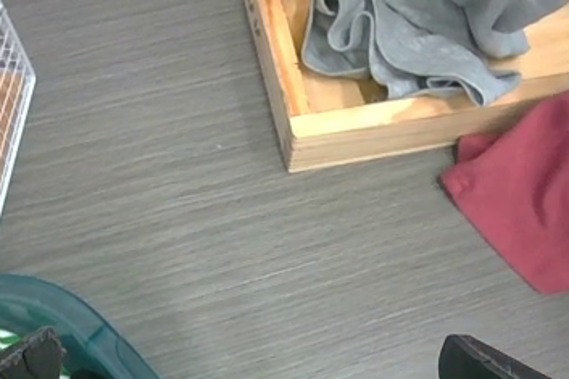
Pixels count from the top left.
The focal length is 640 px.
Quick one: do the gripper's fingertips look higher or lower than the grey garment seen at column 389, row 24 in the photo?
Lower.

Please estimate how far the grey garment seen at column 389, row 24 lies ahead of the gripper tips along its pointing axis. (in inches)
13.2 in.

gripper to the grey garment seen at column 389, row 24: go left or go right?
Right.

